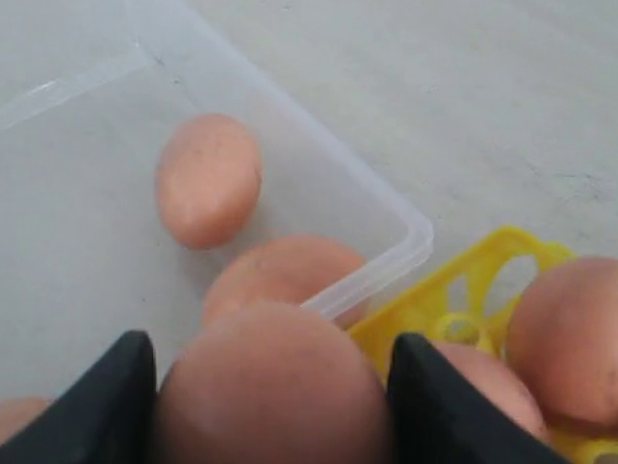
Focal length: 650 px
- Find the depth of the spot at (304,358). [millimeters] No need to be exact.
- 98 mm.
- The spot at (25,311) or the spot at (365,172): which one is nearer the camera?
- The spot at (365,172).
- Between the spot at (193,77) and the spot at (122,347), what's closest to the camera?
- The spot at (122,347).
